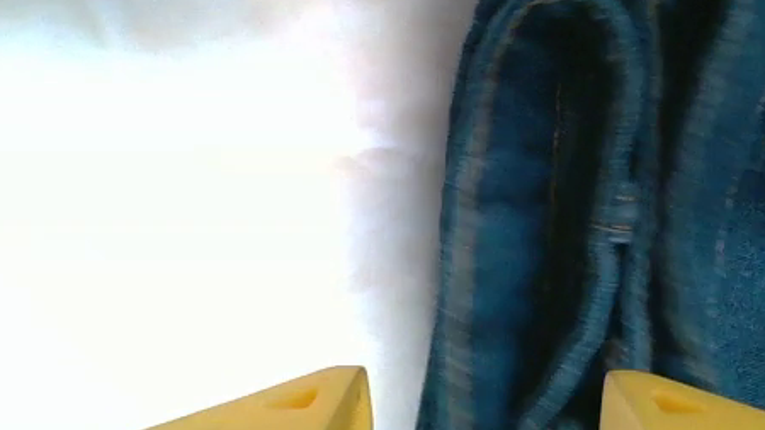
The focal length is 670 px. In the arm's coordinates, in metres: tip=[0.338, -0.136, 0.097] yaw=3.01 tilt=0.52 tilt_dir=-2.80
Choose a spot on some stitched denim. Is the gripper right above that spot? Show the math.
Stitched denim: pixel (706, 209)
Going straight down, the gripper lands at: (332, 227)
Gap right in the picture ≈ 0.063 m
Gap up in the picture ≈ 0.012 m
Picture right, in the arm's axes = (cos(yaw), sin(yaw)) = (cos(3.01), sin(3.01)) = (-0.991, 0.131)
Picture up, in the arm's axes = (-sin(yaw), cos(yaw)) = (-0.131, -0.991)
Move = gap right × picture right + gap up × picture up = 0.063 × (-0.991, 0.131) + 0.012 × (-0.131, -0.991) = (-0.064, -0.004) m
Goal = tip + move = (0.338, -0.136) + (-0.064, -0.004) = (0.274, -0.140) m
Length of the move = √((-0.064)² + (-0.004)²) = 0.064 m
Lined up (within 0.02 m)? 0.064 ≥ 0.02, so no
